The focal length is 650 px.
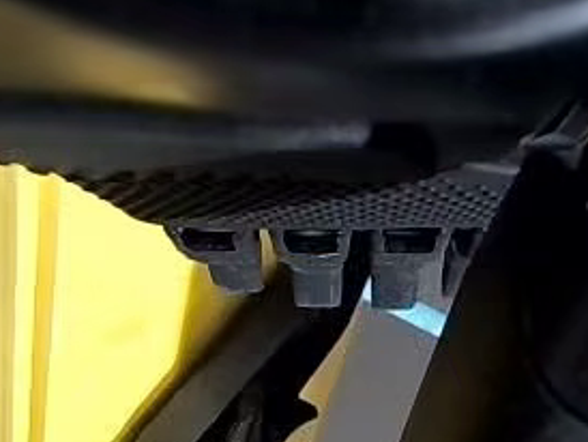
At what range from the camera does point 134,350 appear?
1.163ft

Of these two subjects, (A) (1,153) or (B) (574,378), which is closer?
(B) (574,378)

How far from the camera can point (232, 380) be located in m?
0.38

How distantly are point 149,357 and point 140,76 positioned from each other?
32.7cm

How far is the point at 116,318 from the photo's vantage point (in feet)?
1.09

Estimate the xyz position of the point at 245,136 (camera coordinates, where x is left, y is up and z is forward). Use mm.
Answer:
(4, 7, 64)

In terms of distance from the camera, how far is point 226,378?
383 mm

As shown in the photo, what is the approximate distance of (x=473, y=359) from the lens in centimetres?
6.2

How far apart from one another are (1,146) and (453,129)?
45 mm

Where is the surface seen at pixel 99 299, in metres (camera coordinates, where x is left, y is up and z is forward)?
(0.090, -0.038, 0.317)

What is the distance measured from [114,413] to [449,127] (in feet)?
1.12

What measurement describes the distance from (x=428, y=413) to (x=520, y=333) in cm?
1.8

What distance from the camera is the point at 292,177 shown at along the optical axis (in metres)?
0.08

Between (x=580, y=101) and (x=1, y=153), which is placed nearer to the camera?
(x=580, y=101)

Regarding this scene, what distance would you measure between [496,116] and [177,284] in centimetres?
32.0

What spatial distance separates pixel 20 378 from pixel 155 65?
285 mm

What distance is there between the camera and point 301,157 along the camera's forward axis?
6.8 cm

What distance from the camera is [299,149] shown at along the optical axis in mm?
65

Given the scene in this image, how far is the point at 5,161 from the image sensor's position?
3.17 inches

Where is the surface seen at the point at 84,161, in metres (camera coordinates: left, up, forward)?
(0.021, 0.006, 0.073)
